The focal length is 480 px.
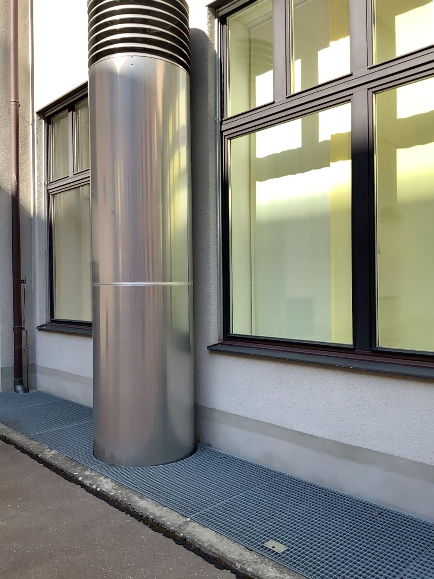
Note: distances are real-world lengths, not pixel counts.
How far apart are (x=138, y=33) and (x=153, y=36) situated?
0.40 ft

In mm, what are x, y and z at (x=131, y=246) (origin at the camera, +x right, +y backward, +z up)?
(-630, -3516, 299)

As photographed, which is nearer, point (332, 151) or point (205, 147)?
point (332, 151)

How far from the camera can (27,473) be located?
3.47 meters

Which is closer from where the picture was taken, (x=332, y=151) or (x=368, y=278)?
(x=368, y=278)

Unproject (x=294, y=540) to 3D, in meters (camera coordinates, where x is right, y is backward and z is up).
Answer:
(0.38, -2.45, -1.28)

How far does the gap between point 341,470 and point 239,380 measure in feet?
3.35

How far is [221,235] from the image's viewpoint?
4043 millimetres

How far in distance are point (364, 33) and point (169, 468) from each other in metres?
3.38

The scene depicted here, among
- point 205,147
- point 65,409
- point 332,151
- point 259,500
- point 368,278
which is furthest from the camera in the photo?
point 65,409

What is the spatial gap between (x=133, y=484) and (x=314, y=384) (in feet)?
4.49

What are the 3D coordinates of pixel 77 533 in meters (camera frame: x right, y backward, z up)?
(-0.77, -2.64, -1.34)

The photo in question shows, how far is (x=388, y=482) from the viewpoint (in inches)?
113

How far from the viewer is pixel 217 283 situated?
404 cm

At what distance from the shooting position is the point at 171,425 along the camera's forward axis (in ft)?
11.8

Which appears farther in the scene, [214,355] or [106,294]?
[214,355]

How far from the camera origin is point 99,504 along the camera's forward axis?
296cm

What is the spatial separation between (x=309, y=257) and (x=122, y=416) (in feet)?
6.27

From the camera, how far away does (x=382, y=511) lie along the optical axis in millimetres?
2797

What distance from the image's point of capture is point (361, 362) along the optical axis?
10.0 feet

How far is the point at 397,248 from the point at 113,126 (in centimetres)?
220

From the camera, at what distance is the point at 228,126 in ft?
13.3

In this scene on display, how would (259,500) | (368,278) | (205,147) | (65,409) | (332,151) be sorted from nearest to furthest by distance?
1. (259,500)
2. (368,278)
3. (332,151)
4. (205,147)
5. (65,409)
